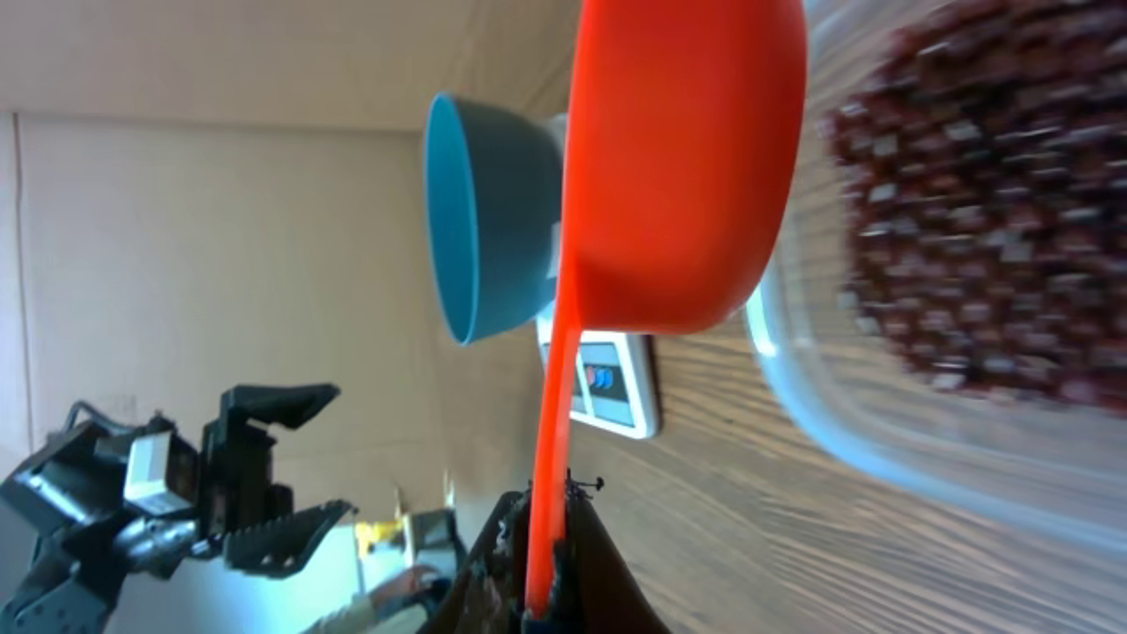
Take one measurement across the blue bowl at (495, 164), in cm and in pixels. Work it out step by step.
True size ≈ 13.6 cm
Edge pixels: (493, 108), (493, 333)
Size in pixels = 333 - 108 = 225 px
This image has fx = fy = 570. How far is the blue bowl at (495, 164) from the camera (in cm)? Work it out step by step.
Depth = focal length × true size / size in pixels = 570 × 13.6 / 225 = 34.5 cm
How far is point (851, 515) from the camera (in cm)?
22.0
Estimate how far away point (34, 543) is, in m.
0.417
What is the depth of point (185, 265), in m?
0.966
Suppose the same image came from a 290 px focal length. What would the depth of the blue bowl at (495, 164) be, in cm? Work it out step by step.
Depth = focal length × true size / size in pixels = 290 × 13.6 / 225 = 17.5 cm
